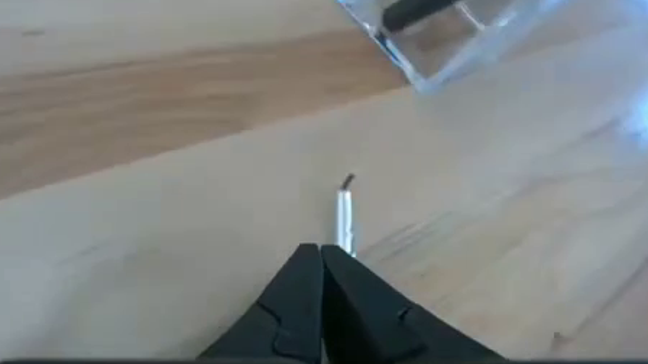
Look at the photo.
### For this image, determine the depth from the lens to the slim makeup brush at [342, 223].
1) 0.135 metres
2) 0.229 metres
1

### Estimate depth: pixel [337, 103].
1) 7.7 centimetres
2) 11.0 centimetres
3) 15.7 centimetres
3

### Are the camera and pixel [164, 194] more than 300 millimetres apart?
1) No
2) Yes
1

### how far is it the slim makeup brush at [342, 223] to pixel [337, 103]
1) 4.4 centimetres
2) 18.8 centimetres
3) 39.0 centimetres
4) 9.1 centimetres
1

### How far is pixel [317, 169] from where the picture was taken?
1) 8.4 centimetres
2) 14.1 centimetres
2

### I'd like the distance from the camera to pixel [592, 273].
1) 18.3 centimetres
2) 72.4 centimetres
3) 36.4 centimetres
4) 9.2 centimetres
1

